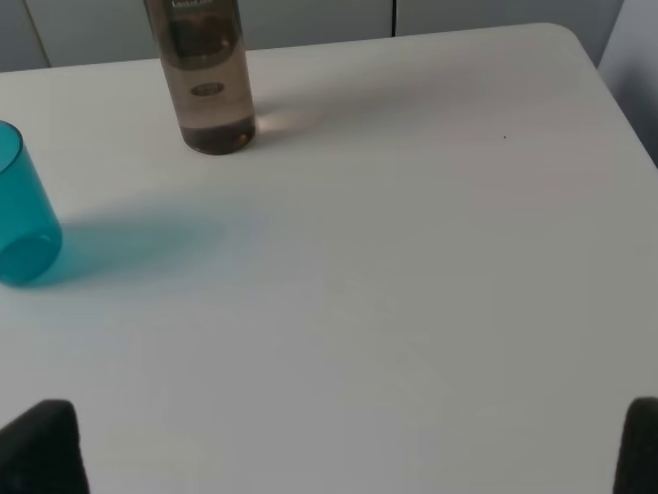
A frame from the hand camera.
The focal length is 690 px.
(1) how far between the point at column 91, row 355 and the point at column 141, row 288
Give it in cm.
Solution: 5.1
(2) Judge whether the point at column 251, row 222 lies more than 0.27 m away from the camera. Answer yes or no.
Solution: Yes
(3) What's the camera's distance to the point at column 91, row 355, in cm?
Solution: 39.0
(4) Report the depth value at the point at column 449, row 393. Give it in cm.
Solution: 36.2
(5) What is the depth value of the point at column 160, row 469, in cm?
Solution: 34.1
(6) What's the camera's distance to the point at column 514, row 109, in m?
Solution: 0.530
